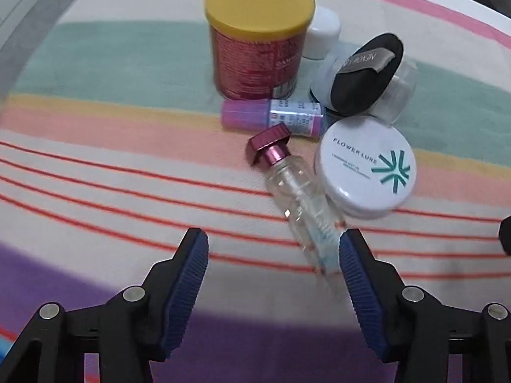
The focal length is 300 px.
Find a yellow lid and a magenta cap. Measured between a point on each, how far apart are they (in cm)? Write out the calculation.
Yellow lid: pixel (258, 5), depth ≈ 13.4 cm
Magenta cap: pixel (268, 143), depth ≈ 14.7 cm
Gap across the image ≈ 6.8 cm
Depth gap = 14.7 − 13.4 = 1.3 cm
Straight-line distance = √(gap across the image² + depth gap²) = √(6.8² + 1.3²) = 6.9 cm
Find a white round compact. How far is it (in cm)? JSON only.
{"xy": [366, 168], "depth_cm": 14.8}
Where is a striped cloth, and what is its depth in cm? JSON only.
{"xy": [102, 181], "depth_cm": 14.9}
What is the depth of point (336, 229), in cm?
14.4
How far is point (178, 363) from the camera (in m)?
0.11
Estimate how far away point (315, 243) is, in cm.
14.1
